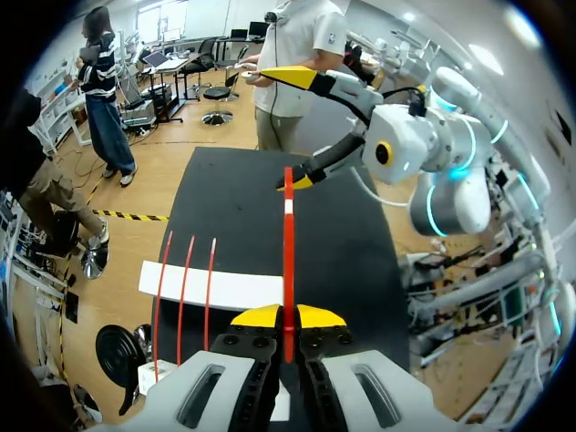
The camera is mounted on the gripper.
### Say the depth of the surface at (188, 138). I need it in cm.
Depth: 177.0 cm.

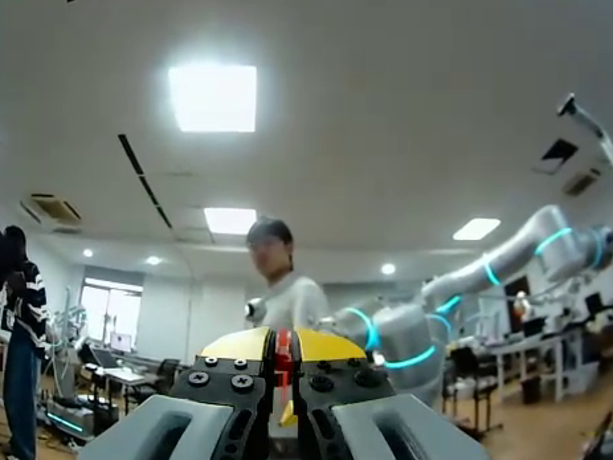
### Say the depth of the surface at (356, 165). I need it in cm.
Depth: 250.1 cm.

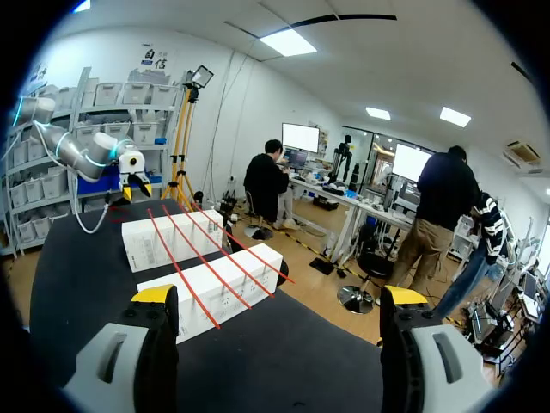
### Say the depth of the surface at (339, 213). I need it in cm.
Depth: 378.7 cm.

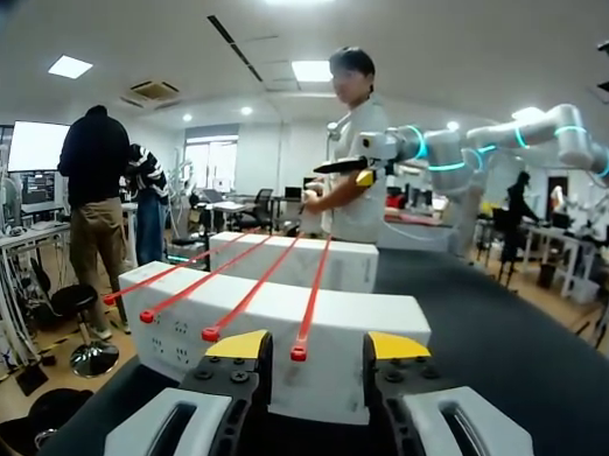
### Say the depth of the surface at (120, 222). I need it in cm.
Depth: 124.2 cm.

